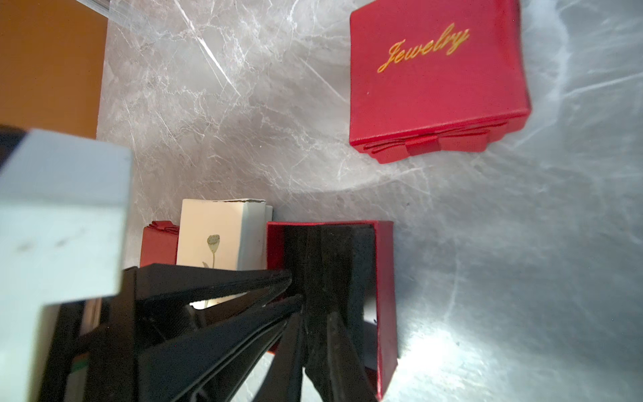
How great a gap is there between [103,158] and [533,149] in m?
0.172

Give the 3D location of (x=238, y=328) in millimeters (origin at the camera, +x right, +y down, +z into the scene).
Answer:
(-36, 58, 105)

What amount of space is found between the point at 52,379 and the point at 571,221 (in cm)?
21.6

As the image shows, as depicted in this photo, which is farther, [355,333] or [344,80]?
[344,80]

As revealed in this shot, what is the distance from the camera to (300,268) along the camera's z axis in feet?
0.485

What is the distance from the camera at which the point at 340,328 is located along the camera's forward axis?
0.084m

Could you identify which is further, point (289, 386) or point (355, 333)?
point (355, 333)

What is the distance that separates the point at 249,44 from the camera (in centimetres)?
23.5

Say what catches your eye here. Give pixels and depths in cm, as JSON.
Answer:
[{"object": "open jewelry box", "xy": [384, 278], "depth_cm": 12.2}, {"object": "cream card", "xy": [215, 236], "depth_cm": 18.1}]

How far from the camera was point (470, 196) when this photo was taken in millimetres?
123

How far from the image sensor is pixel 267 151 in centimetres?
21.0

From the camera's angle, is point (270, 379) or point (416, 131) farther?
point (416, 131)

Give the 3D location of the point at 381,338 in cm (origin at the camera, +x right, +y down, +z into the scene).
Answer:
(3.3, 6.6, 11.2)

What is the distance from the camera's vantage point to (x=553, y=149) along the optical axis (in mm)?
107

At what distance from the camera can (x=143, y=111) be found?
14.63 inches

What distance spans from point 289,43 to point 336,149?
0.109 meters

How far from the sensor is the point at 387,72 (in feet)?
0.430

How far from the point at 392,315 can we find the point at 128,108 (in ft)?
1.712
